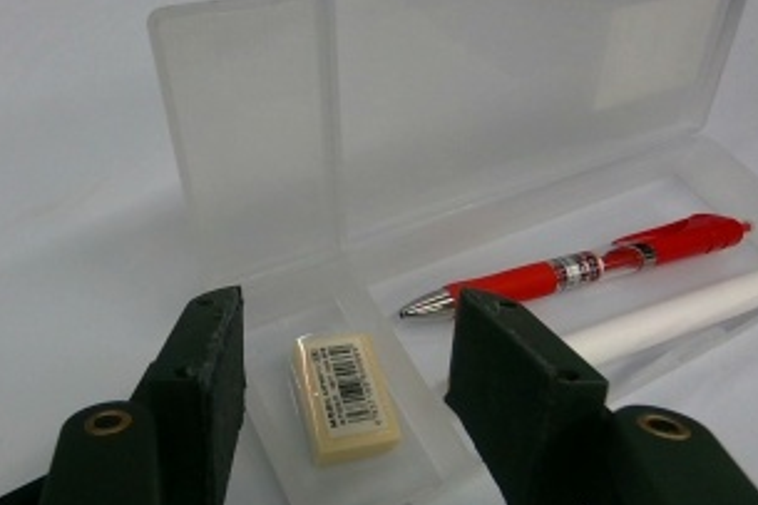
**Question:** To tow the red pen at (699,235) toward the nearer side edge of the picture, do you pull it right?
**Answer:** yes

**Question:** After img = np.flipud(img), which side of the white stick at (634,332) is the cream-coloured eraser at (349,411) on, left or right?
**Answer:** left

**Question:** Which side of the frame, right or left, would you cut away to lose the white stick at (634,332) while keeping the cream-coloured eraser at (349,411)?
**Answer:** right

